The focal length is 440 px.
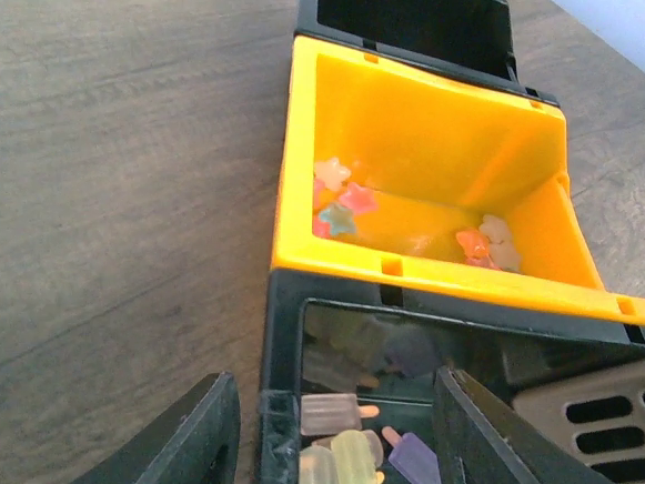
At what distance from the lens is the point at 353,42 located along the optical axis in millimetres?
197

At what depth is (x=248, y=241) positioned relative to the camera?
8.55 inches

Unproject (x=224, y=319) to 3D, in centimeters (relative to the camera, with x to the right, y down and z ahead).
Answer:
(-4.3, 3.4, 19.1)

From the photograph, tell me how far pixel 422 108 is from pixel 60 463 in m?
0.207

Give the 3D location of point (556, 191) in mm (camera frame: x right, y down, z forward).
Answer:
(128, -28, 232)

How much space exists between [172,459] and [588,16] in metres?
0.717

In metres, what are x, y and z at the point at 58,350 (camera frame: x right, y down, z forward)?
(-0.100, 0.041, 0.166)

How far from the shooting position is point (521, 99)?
21.6 cm

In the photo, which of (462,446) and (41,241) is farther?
(41,241)

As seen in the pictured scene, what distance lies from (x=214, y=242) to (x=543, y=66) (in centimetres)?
40.1

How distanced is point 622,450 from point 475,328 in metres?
0.070

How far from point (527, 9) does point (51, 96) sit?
52.5 centimetres

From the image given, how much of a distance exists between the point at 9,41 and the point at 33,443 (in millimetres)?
221

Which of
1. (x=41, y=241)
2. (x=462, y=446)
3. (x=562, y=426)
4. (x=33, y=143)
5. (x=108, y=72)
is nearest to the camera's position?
(x=462, y=446)

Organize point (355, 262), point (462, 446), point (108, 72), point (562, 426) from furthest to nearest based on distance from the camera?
point (108, 72), point (562, 426), point (355, 262), point (462, 446)

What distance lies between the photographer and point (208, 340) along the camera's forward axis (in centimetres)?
18.4

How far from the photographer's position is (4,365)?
15.8 centimetres

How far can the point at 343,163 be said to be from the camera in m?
0.239

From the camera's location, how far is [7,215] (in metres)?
0.190

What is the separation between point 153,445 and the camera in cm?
6.3

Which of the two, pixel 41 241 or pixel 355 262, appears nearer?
pixel 355 262

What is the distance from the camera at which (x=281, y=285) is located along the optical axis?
116mm

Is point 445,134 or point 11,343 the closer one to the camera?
point 11,343
